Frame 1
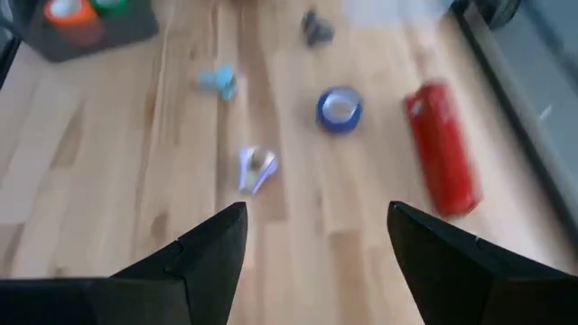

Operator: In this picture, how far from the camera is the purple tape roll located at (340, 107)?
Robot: ~40.8 cm
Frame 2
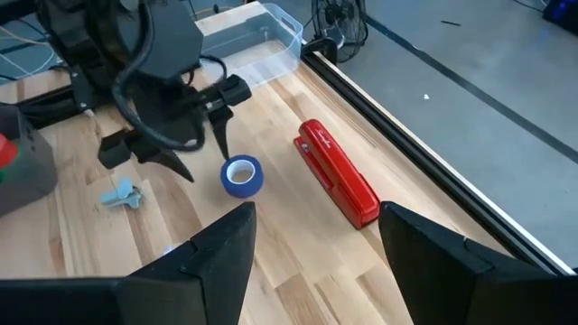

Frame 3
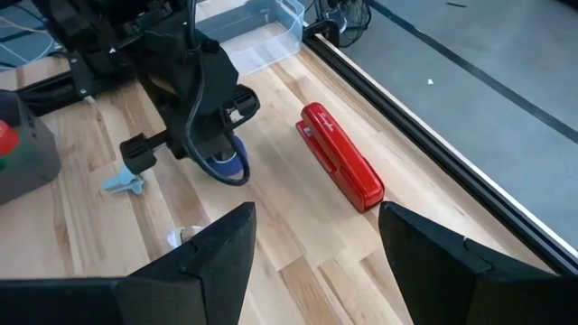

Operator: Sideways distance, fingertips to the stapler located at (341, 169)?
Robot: 5.3 cm right
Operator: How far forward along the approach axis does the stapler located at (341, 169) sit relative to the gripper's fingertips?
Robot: ~26.8 cm
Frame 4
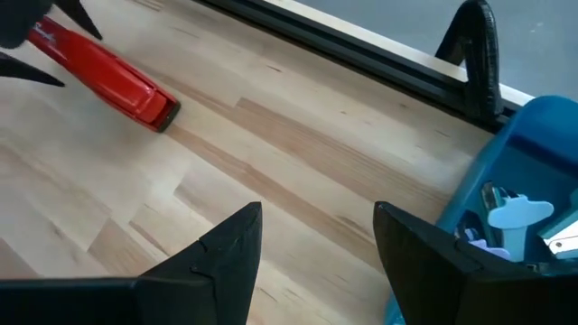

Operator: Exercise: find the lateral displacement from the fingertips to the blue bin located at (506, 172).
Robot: 15.3 cm right
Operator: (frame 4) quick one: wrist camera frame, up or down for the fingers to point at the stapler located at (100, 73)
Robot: up
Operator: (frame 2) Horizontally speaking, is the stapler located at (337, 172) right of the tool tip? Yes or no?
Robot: yes
